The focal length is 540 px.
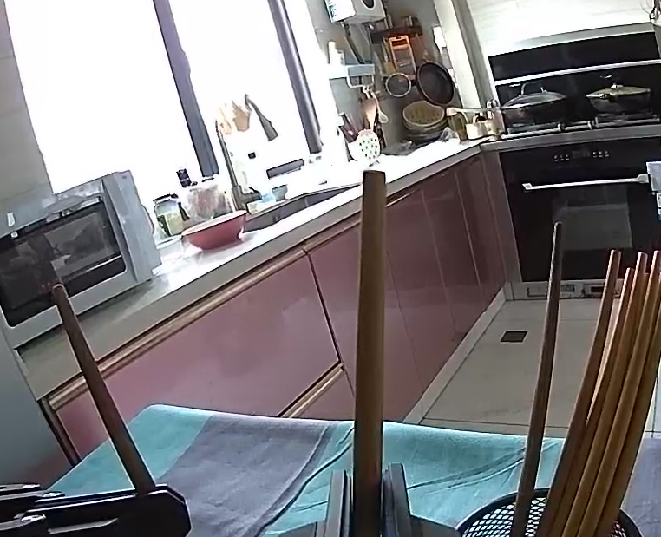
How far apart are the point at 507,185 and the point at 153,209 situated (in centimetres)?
148.0

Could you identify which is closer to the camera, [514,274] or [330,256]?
[330,256]

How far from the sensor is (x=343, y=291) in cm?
134.2

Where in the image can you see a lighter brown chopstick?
(371, 319)

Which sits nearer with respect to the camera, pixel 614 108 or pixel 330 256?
pixel 330 256

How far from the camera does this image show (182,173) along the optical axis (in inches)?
64.60

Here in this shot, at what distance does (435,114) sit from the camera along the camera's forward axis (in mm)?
2643

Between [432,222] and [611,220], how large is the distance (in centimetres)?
84.2

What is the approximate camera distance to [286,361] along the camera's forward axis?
1140mm

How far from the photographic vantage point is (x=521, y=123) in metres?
2.272

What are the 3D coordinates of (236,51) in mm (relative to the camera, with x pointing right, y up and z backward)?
(-390, 905, -2058)

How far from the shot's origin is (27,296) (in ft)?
2.835

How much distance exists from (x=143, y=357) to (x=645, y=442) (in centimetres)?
75.6

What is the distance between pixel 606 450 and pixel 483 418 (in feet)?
4.956

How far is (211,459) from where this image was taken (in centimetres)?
47.5

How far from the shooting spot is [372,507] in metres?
0.096

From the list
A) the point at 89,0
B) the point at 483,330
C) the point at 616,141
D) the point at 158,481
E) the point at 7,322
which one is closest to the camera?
the point at 158,481

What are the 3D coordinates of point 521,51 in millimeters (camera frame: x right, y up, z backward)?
(907, 1098, -2355)
